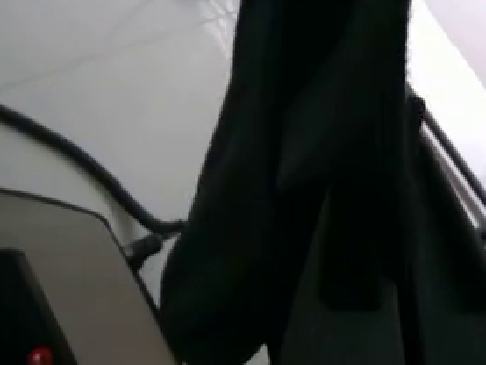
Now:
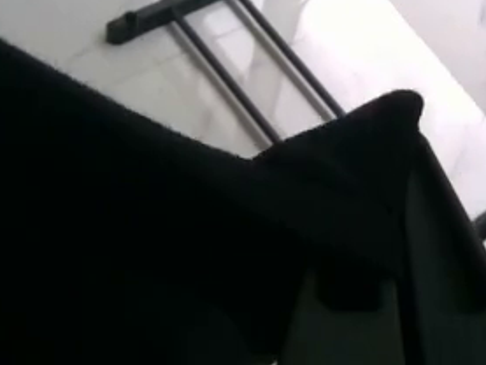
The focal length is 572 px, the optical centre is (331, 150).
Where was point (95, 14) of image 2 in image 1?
out of view
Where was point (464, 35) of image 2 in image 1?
out of view
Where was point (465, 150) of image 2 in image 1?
out of view
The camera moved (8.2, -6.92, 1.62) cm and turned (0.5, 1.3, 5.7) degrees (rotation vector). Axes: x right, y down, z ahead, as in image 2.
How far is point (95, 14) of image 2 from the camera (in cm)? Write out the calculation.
In image 1: out of view, so can't triangulate
Depth ~ 116.2 cm
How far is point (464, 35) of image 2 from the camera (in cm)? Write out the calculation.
In image 1: out of view, so can't triangulate
Depth ~ 131.4 cm
